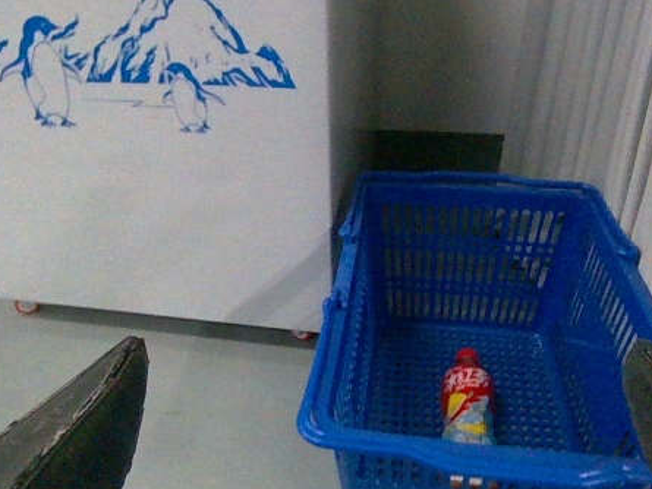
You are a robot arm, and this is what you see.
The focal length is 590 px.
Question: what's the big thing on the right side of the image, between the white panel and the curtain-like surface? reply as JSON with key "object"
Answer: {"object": "blue plastic crate"}

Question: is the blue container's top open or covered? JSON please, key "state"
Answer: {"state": "open"}

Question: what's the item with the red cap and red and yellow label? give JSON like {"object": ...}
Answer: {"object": "bottle"}

Question: What's the depth to the point near (x=128, y=91) (m)? Roughly is fine. Use a full sentence.
Answer: In camera coordinates, the point near (x=128, y=91) has a depth of 0.64 m.

